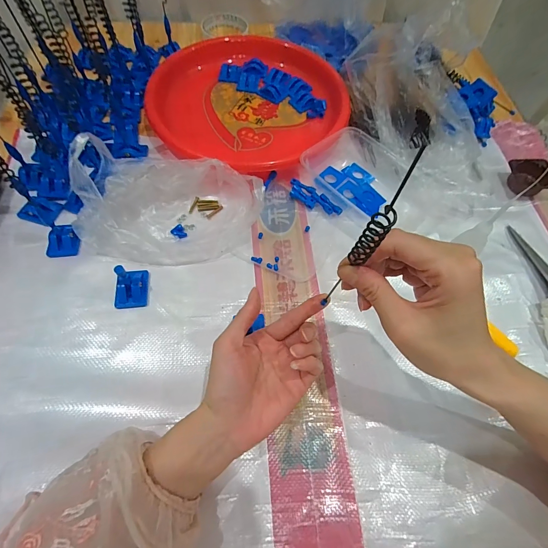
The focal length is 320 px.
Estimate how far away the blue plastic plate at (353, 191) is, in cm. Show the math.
Edges: (327, 167), (381, 206)
True size ≈ 9.2 cm
Apparent size = √((381 - 327)² + (206 - 167)²) = 67 px
Depth = focal length · true size / apparent size = 320 · 9.2 / 67 = 43.9 cm
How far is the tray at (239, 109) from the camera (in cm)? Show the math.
Edges: (143, 106), (351, 106)
True size ≈ 31.6 cm
Apparent size = 351 - 143 = 208 px
Depth = focal length · true size / apparent size = 320 · 31.6 / 208 = 48.6 cm
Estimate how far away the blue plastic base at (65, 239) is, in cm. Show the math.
Edges: (47, 241), (80, 241)
True size ≈ 3.8 cm
Apparent size = 80 - 47 = 33 px
Depth = focal length · true size / apparent size = 320 · 3.8 / 33 = 36.8 cm
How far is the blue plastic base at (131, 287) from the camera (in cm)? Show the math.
Edges: (120, 265), (120, 309)
True size ≈ 4.8 cm
Apparent size = 309 - 265 = 44 px
Depth = focal length · true size / apparent size = 320 · 4.8 / 44 = 34.9 cm
